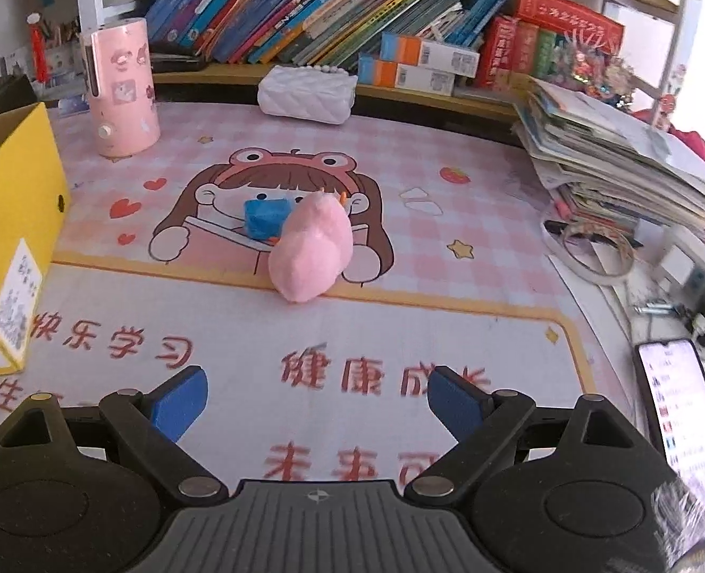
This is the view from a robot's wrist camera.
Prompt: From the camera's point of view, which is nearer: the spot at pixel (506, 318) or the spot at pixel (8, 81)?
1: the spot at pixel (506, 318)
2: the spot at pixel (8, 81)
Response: 1

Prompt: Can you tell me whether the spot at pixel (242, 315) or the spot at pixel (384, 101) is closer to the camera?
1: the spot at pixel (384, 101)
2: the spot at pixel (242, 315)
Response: 2

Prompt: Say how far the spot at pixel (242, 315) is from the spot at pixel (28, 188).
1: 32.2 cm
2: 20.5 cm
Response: 2

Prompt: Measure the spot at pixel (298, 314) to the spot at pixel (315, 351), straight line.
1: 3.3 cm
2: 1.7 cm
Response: 1

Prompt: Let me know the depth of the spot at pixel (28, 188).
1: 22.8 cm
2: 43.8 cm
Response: 1

